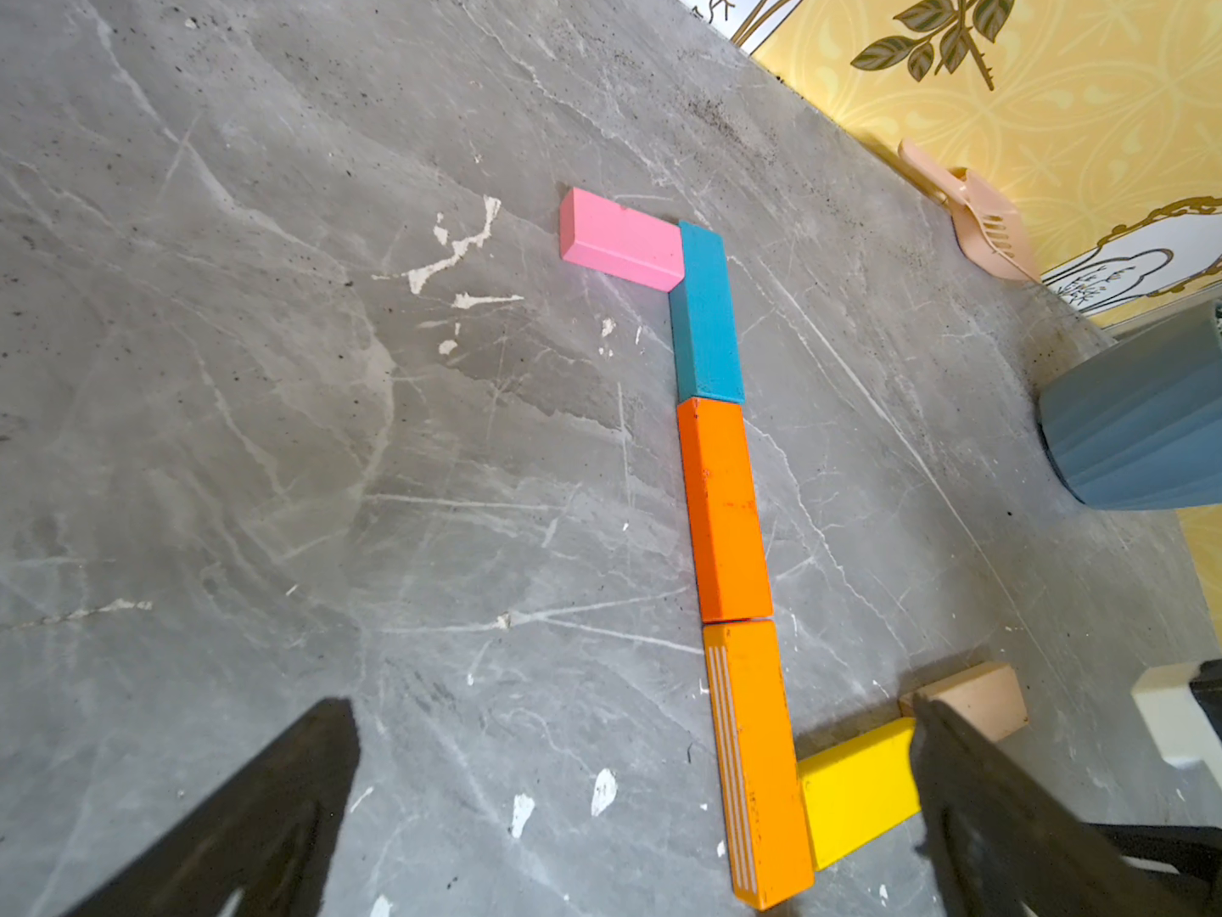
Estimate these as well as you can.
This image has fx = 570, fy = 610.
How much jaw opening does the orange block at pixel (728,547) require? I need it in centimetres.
3.0
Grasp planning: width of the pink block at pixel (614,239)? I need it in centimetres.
3.1
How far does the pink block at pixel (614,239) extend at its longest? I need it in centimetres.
6.3
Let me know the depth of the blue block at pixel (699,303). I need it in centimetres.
27.6
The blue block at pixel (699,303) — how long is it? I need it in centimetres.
8.8
